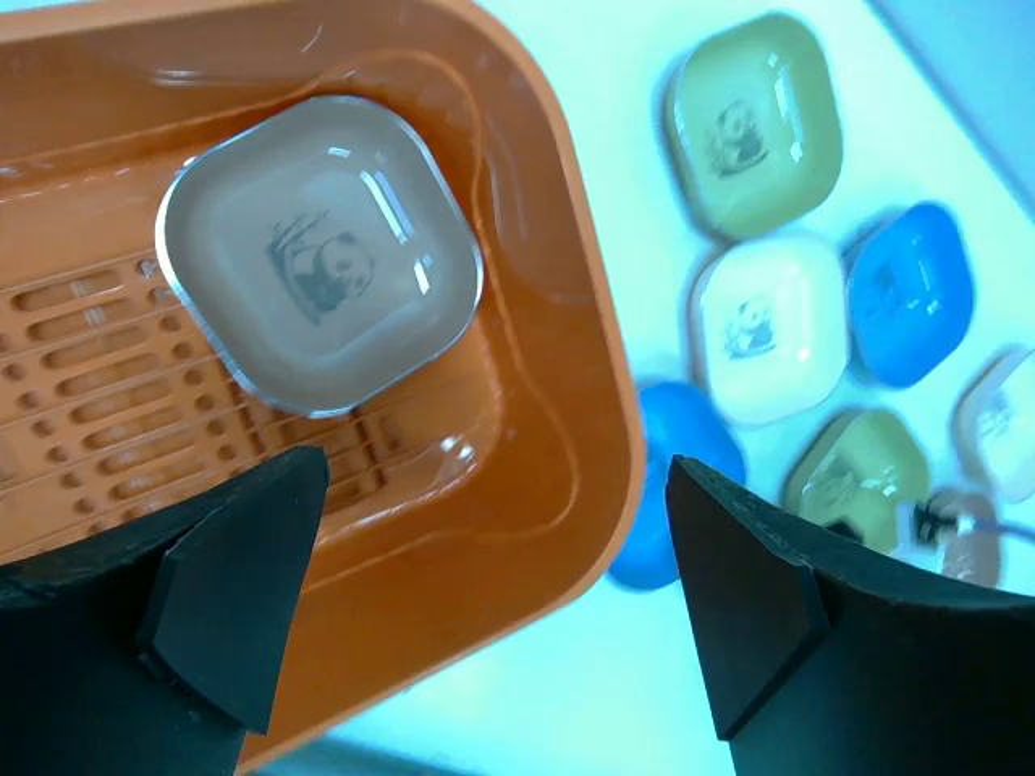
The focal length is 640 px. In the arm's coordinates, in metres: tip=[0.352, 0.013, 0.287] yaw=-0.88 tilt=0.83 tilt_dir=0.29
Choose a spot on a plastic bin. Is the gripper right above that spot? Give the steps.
Plastic bin: pixel (487, 485)
Spot straight below the gripper: (358, 378)
Offset right in the image: about 0.082 m
Offset up in the image: about -0.075 m
Image right, in the arm's axes = (cos(yaw), sin(yaw)) = (cos(-0.88), sin(-0.88)) = (0.637, -0.771)
Image up, in the arm's axes = (-sin(yaw), cos(yaw)) = (0.771, 0.637)
Move = offset right * image right + offset up * image up = 0.082 * (0.637, -0.771) + (-0.075) * (0.771, 0.637) = (-0.006, -0.111) m
Goal = tip + move = (0.352, 0.013) + (-0.006, -0.111) = (0.346, -0.098) m
Distance to move = sqrt((-0.006)^2 + (-0.111)^2) = 0.111 m
Lined up (within 0.02 m)? 0.111 >= 0.02, so no
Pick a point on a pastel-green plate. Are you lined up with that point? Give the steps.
Pastel-green plate: pixel (752, 128)
Spot straight below the gripper: (358, 378)
Offset right in the image: about 0.313 m
Offset up in the image: about 0.176 m
Image right, in the arm's axes = (cos(yaw), sin(yaw)) = (cos(-0.88), sin(-0.88)) = (0.637, -0.771)
Image up, in the arm's axes = (-sin(yaw), cos(yaw)) = (0.771, 0.637)
Move = offset right * image right + offset up * image up = 0.313 * (0.637, -0.771) + 0.176 * (0.771, 0.637) = (0.335, -0.129) m
Goal = tip + move = (0.352, 0.013) + (0.335, -0.129) = (0.687, -0.116) m
Distance to move = sqrt(0.335^2 + (-0.129)^2) = 0.359 m
Lined up (within 0.02 m)? 0.359 >= 0.02, so no
